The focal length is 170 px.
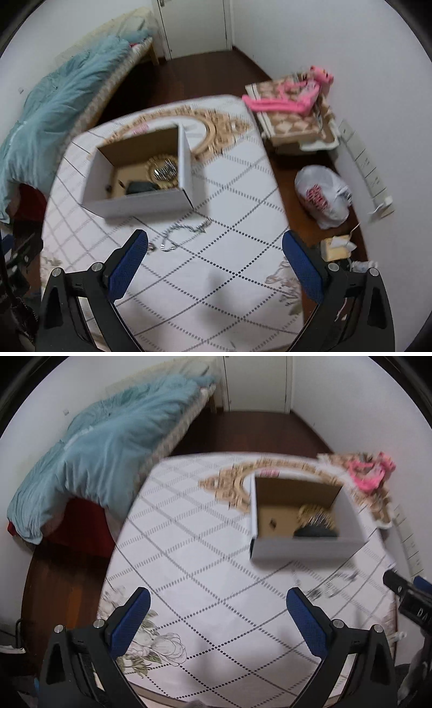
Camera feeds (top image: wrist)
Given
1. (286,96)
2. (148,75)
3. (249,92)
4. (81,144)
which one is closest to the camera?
(81,144)

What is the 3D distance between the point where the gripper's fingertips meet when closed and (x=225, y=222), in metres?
0.12

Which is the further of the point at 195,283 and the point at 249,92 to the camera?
the point at 249,92

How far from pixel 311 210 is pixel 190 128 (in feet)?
1.79

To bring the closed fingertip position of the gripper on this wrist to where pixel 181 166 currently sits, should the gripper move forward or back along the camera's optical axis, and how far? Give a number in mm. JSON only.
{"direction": "forward", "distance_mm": 79}

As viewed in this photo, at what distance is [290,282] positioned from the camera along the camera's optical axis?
7.36 inches

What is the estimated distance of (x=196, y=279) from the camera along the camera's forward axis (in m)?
0.20

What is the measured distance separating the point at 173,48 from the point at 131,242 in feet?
8.14

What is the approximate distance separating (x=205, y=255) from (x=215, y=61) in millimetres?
2066

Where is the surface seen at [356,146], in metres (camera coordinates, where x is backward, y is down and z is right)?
(-0.498, -0.159, 0.593)

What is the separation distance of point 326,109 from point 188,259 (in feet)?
2.70

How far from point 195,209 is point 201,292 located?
0.13m

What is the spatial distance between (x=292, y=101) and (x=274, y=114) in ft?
0.52

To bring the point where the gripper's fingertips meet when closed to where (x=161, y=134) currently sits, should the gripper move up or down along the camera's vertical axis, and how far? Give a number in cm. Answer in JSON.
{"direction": "up", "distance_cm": 12.0}

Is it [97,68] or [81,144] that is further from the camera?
[97,68]

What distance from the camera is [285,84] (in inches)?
28.50

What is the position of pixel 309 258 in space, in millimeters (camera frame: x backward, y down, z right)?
(-71, 39, 50)

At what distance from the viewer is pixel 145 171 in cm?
29.7

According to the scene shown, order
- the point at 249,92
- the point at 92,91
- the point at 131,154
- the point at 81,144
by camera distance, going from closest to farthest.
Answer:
the point at 131,154 < the point at 81,144 < the point at 92,91 < the point at 249,92

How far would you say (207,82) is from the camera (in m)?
1.29

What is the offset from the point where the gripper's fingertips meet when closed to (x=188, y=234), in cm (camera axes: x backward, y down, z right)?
(-10.8, 3.8, -3.9)

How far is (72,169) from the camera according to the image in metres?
0.33

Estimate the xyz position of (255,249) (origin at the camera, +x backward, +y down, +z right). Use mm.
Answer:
(-218, 92, 57)

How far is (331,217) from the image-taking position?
53.1 cm

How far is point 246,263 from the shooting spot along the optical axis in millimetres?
210

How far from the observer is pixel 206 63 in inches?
61.24

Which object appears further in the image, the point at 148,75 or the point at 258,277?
the point at 148,75
